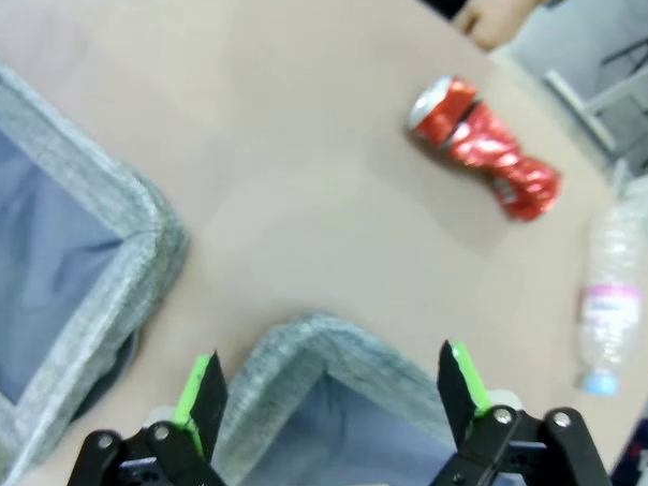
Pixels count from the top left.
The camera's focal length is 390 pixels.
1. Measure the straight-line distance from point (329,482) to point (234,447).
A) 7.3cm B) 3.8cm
A
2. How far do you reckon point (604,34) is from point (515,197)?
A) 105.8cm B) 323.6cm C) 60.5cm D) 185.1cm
D
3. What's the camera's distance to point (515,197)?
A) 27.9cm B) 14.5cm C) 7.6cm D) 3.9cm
A
